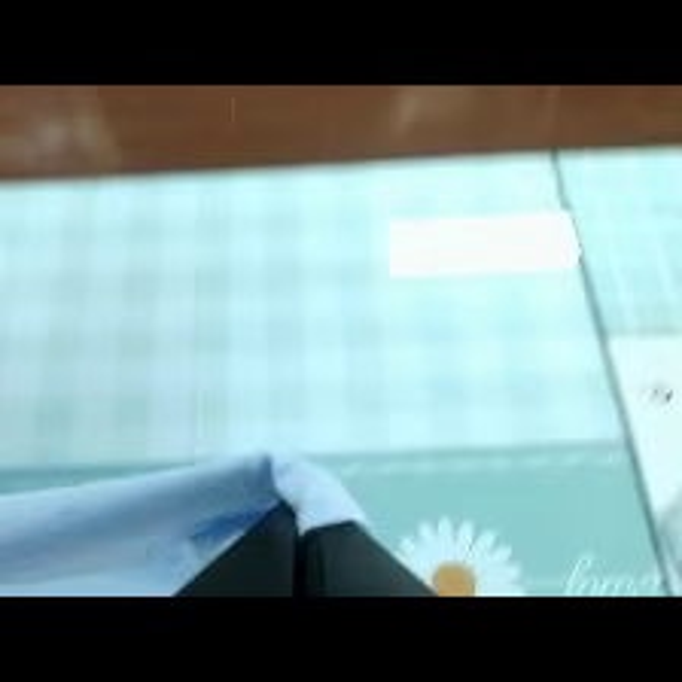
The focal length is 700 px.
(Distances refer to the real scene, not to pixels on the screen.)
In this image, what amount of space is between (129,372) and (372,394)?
0.814 ft

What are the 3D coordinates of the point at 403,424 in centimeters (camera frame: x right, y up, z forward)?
(10.4, -4.4, 67.4)

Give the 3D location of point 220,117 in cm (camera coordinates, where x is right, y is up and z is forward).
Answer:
(-9.0, 31.5, 83.7)

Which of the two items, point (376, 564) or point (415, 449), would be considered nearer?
point (376, 564)

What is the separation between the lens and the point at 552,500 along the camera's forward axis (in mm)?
639

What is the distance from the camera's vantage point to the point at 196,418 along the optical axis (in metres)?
0.69

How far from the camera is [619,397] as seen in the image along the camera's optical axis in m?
0.68

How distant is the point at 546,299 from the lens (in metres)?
0.73

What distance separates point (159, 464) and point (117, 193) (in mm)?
338

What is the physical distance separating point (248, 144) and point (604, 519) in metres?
0.56

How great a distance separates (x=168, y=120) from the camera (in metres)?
0.84

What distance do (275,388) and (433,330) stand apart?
0.17 metres

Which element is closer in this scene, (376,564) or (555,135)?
(376,564)

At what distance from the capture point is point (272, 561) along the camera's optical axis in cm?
14.6

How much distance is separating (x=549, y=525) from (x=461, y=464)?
9.3cm

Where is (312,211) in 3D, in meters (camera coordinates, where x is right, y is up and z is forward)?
(0.018, 0.190, 0.787)

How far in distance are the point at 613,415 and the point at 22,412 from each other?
578mm

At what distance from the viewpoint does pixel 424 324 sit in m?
0.72

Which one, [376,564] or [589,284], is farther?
[589,284]

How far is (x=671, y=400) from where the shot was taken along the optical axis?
67.3 centimetres

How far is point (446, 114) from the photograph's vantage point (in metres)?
0.83
